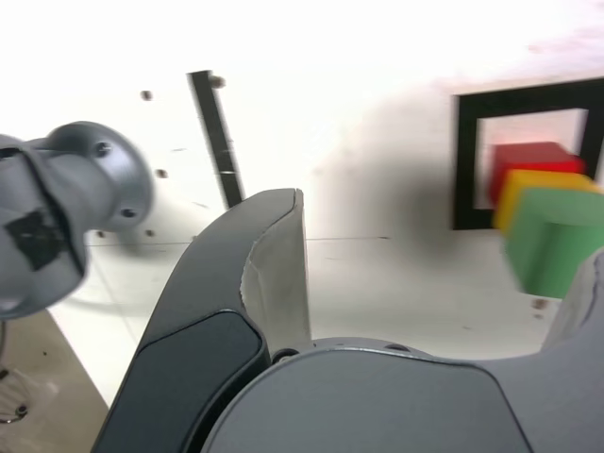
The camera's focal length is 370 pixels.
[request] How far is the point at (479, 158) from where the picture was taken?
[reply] 0.266 meters
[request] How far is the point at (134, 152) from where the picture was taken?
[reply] 0.318 meters
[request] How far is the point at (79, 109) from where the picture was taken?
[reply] 0.312 meters
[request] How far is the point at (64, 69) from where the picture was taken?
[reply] 0.296 meters
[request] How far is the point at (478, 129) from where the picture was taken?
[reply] 0.257 meters
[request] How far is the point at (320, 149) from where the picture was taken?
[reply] 0.287 meters
